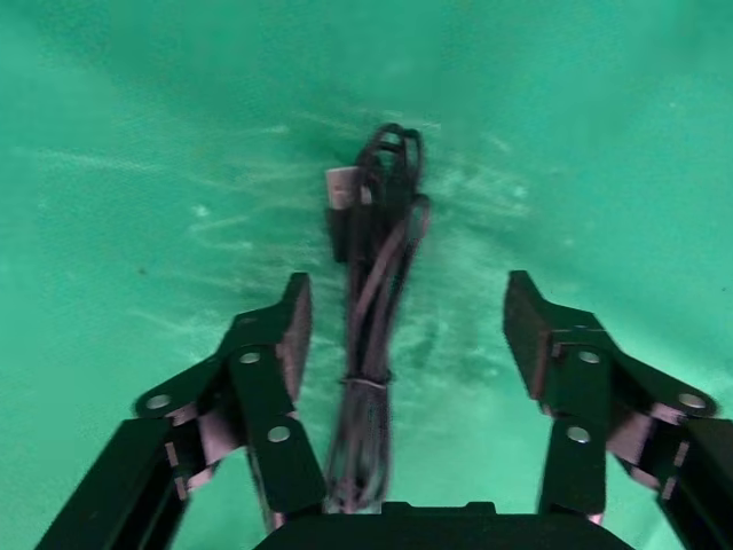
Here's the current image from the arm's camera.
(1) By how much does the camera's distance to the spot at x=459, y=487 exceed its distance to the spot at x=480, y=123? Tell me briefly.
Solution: Approximately 0.029 metres.
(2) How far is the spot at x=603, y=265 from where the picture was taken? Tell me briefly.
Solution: 0.192 metres from the camera.
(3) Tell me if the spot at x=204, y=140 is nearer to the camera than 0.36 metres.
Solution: Yes.
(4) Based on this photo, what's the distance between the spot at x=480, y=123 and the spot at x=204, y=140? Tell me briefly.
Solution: Looks like 0.090 metres.
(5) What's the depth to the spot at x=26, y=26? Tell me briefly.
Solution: Looks like 0.138 metres.
